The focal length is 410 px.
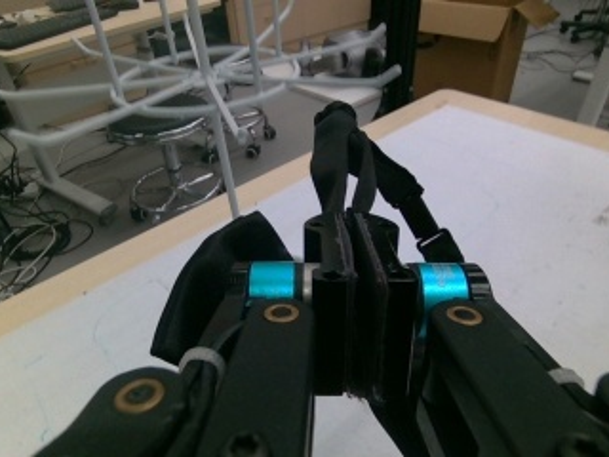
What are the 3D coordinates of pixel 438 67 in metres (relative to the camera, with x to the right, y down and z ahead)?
(0.675, -0.809, 2.068)

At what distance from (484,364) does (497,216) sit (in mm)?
426

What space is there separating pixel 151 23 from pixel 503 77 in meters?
1.59

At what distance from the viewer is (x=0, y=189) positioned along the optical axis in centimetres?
172.2

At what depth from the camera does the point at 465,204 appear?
1.514 ft

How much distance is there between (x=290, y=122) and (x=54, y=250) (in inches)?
49.65

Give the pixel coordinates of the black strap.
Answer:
(351, 160)

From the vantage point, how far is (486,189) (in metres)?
0.48

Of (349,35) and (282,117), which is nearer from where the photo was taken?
(282,117)

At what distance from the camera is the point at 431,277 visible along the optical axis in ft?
0.27

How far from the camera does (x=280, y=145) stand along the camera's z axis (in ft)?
6.52

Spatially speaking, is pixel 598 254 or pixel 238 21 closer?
pixel 598 254

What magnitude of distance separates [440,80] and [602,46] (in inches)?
70.37

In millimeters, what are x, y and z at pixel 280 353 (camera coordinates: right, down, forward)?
(-4, 19, 62)

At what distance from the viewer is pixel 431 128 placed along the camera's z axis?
24.19 inches

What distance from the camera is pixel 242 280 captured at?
0.09 meters

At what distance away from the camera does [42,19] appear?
1318 millimetres

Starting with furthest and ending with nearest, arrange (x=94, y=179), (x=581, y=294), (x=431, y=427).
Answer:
(x=94, y=179), (x=581, y=294), (x=431, y=427)
